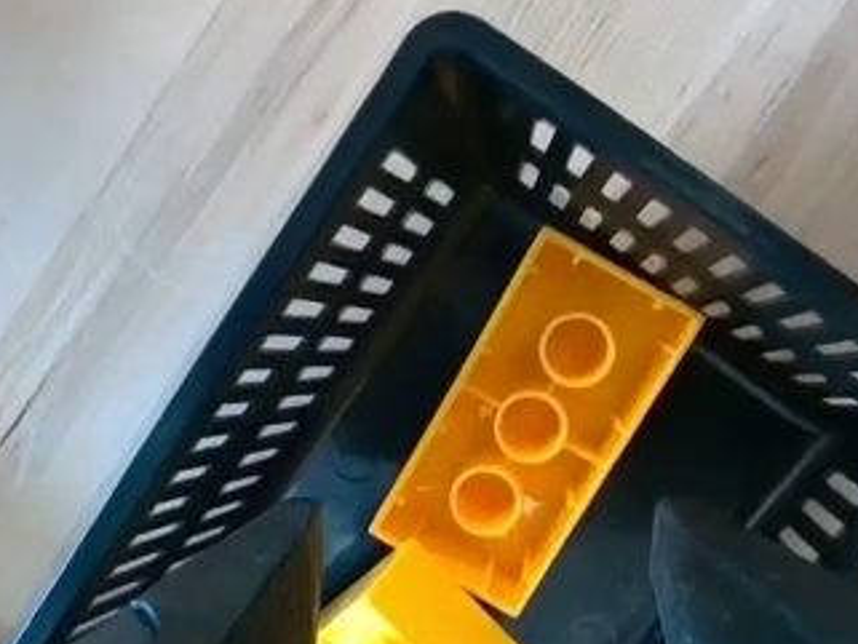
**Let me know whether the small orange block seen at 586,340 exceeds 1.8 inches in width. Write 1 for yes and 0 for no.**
0

